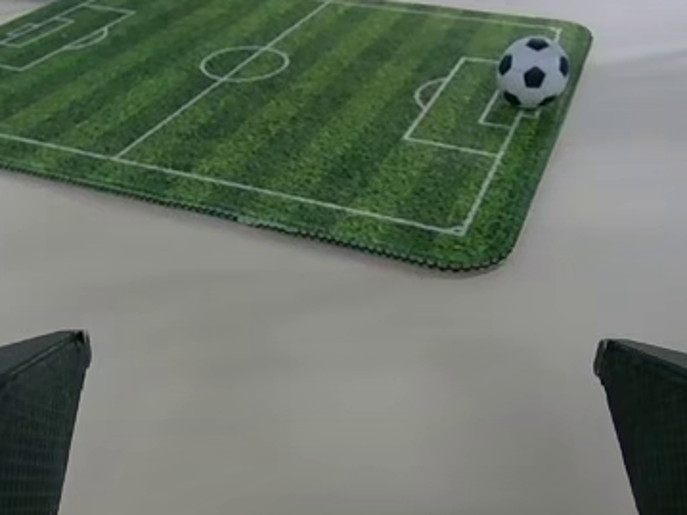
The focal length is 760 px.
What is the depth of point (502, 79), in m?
0.244
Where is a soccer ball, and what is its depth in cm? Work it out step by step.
Position in the image: (534, 67)
Endpoints: (498, 72), (569, 72)
Size in pixels = 569 - 498 = 71 px
Actual size ≈ 2.2 cm
Depth = focal length × actual size / size in pixels = 760 × 2.2 / 71 = 23.5 cm
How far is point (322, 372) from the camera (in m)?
0.150
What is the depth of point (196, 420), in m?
0.139
